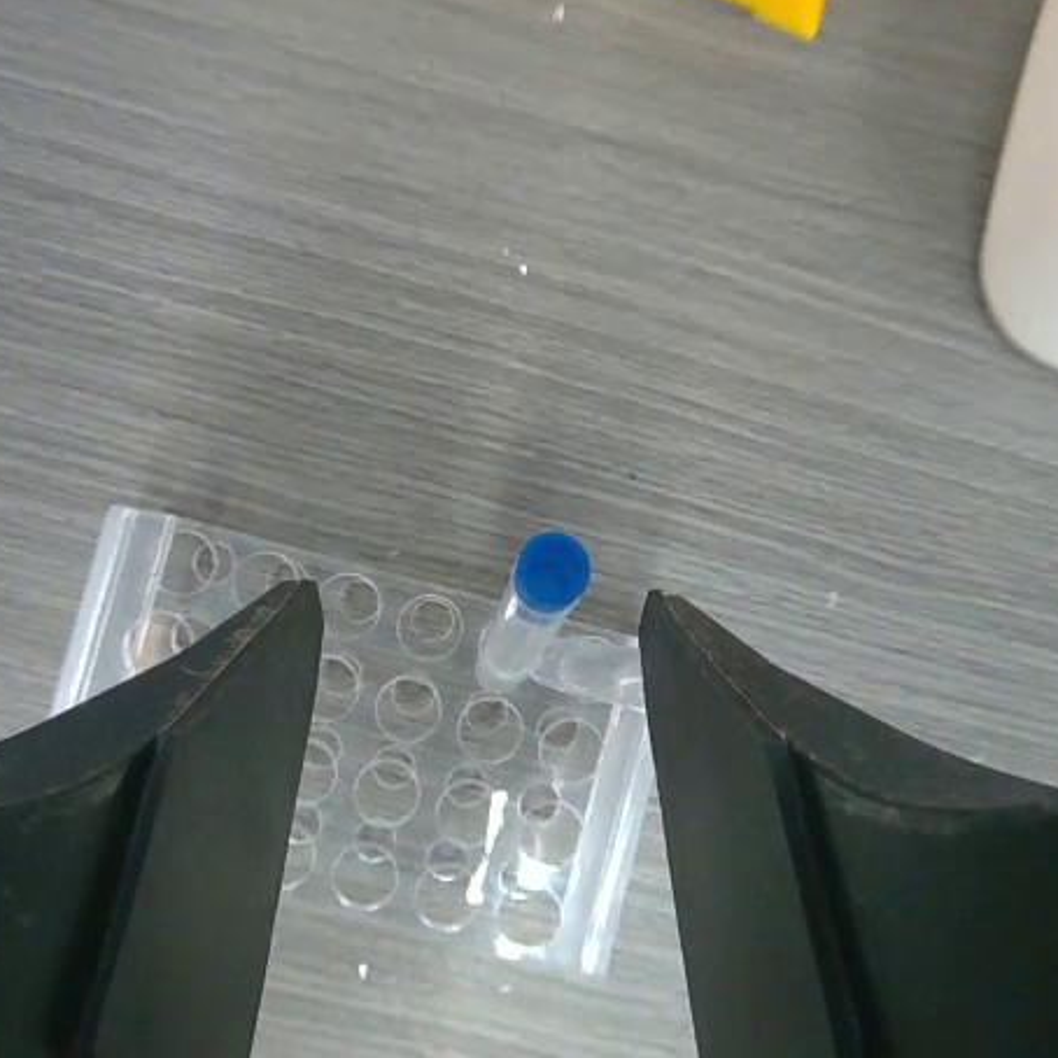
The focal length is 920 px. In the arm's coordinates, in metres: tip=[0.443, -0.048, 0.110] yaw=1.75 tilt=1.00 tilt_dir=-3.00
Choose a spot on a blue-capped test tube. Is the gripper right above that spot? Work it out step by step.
Blue-capped test tube: at (553, 567)
Spot straight below the gripper: (457, 606)
Offset right in the image ≈ 0.013 m
Offset up in the image ≈ 0.007 m
Image right, in the arm's axes = (cos(yaw), sin(yaw)) = (cos(1.75), sin(1.75)) = (-0.178, 0.984)
Image up, in the arm's axes = (-sin(yaw), cos(yaw)) = (-0.984, -0.178)
Move = offset right · image right + offset up · image up = 0.013 · (-0.178, 0.984) + 0.007 · (-0.984, -0.178) = (-0.009, 0.012) m
New position = tip + move = (0.443, -0.048) + (-0.009, 0.012) = (0.434, -0.036) m
Distance to move = √((-0.009)² + 0.012²) = 0.015 m
Lined up (within 0.02 m)? 0.015 < 0.02, so yes
